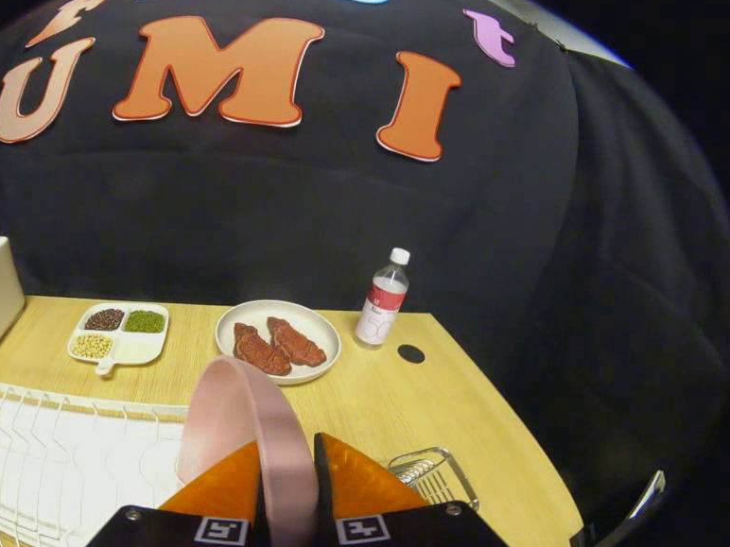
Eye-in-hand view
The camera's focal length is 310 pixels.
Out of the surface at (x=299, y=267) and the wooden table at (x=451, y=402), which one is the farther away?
The surface at (x=299, y=267).
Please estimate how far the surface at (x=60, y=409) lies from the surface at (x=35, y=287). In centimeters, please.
50.0 centimeters.
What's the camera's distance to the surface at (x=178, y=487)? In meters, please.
0.180 meters.
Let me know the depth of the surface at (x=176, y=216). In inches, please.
19.3 inches.
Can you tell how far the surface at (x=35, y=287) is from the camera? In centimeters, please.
40.8 centimeters.
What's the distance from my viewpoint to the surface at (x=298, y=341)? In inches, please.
18.2 inches.
